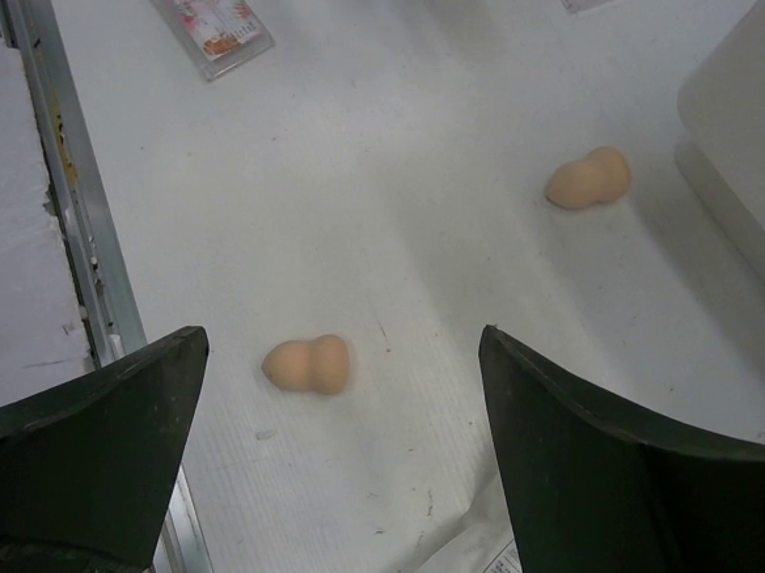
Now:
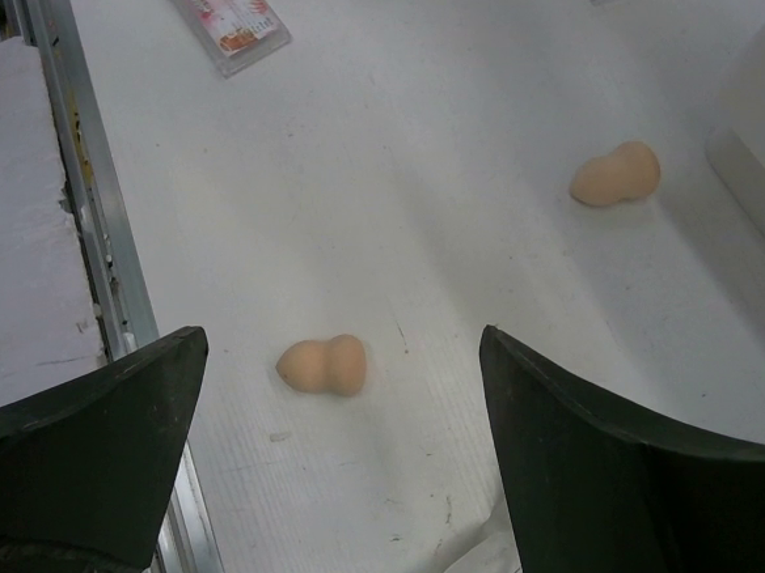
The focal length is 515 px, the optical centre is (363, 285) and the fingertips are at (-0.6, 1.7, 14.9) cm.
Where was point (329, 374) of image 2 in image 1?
[313, 373]
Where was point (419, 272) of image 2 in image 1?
[401, 273]
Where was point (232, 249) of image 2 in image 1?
[217, 251]
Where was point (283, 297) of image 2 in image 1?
[268, 298]
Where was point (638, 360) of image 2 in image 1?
[611, 357]
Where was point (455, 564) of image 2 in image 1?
[435, 554]
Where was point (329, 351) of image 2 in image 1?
[313, 350]
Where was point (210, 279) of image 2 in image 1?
[195, 281]
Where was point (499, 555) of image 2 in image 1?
[478, 545]
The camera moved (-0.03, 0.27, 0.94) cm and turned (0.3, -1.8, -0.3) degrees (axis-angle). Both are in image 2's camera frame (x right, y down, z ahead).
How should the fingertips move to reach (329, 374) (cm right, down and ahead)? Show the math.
In image 1: (313, 373)
Lens distortion: small
With the camera's turn undone = (313, 373) rotated by (-0.3, 1.8, 0.3) degrees = (329, 375)
Shift in y = 375 − 374 = 1 px, too small to triangulate
Estimated depth ≈ 30.8 cm
Right of the camera = (x − centre x) × depth / focal length = (329 − 363) × 30.8 / 515 = -2.0 cm
Down from the camera = (y − centre y) × depth / focal length = (374 − 285) × 30.8 / 515 = 5.3 cm
Offset = (right, down, depth) − fingertips = (-2.0, 5.3, 30.8) − (-0.6, 1.7, 14.9) = (-1.4, 3.6, 15.9) cm
If I closed now, would that point be between the fingertips? no
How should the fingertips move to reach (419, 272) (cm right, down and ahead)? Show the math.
In image 1: (401, 273)
Lens distortion: small
With the camera's turn undone = (401, 273) rotated by (-0.3, 1.8, 0.3) degrees = (417, 276)
Shift in y = 276 − 272 = 4 px, too small to triangulate
Estimated depth ≈ 35.7 cm
Right of the camera = (x − centre x) × depth / focal length = (419 − 363) × 35.7 / 515 = 3.9 cm
Down from the camera = (y − centre y) × depth / focal length = (272 − 285) × 35.7 / 515 = -0.9 cm
Offset = (right, down, depth) − fingertips = (3.9, -0.9, 35.7) − (-0.6, 1.7, 14.9) = (4.5, -2.6, 20.8) cm
If I closed now, would that point be between the fingertips? no
